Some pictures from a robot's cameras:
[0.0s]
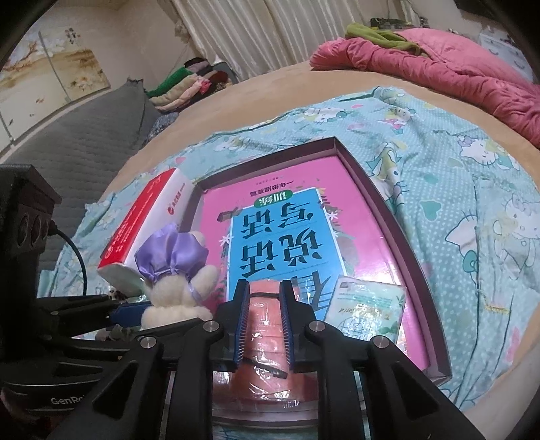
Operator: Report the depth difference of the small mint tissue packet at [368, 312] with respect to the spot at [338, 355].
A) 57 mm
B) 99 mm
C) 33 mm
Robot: A) 57 mm
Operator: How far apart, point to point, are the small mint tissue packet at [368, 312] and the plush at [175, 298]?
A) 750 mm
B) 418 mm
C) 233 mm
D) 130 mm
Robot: D) 130 mm
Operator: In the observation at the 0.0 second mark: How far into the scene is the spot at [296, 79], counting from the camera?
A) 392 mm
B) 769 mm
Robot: B) 769 mm
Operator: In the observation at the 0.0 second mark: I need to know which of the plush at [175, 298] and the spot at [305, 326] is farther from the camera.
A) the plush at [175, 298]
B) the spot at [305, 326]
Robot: A) the plush at [175, 298]
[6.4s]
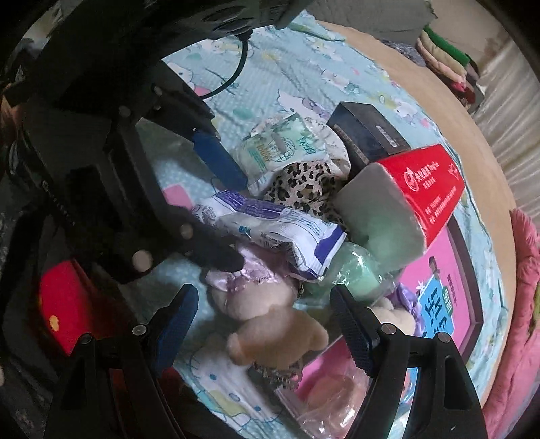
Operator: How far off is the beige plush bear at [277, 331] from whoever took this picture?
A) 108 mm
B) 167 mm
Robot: A) 108 mm
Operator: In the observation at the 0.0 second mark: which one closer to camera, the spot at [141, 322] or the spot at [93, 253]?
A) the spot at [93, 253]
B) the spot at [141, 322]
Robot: B) the spot at [141, 322]
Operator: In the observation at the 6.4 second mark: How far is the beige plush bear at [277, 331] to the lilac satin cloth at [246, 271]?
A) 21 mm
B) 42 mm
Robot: B) 42 mm
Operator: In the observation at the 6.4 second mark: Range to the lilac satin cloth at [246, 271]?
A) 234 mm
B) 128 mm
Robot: B) 128 mm
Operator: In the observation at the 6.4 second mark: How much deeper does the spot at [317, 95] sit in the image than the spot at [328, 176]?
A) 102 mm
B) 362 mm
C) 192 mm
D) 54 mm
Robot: A) 102 mm
